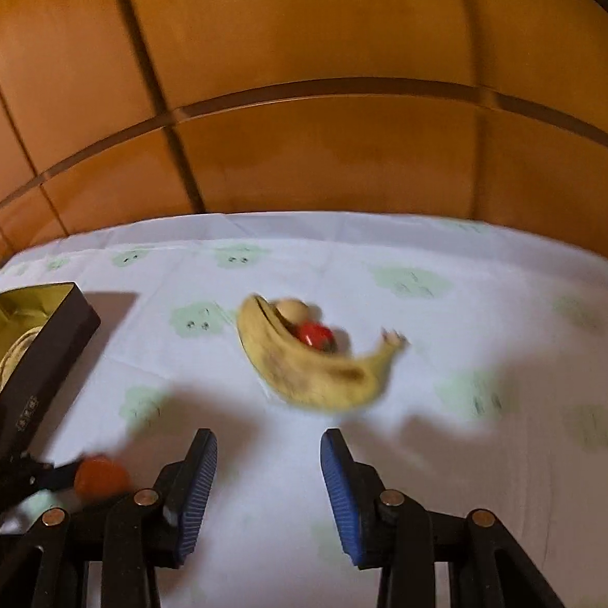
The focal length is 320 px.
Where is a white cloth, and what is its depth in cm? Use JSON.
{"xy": [534, 400], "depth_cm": 16.5}
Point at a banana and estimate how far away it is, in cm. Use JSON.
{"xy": [307, 377], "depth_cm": 19.1}
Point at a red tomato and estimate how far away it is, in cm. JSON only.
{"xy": [319, 337], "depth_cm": 21.4}
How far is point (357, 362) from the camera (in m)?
0.19
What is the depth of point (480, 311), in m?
0.22
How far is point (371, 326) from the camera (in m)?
0.24
